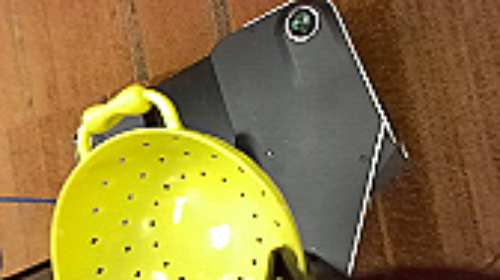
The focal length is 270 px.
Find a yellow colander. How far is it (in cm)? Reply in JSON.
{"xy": [174, 212], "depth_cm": 15.7}
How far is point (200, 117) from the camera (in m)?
0.495
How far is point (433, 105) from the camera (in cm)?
60.3
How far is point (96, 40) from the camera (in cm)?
97.3
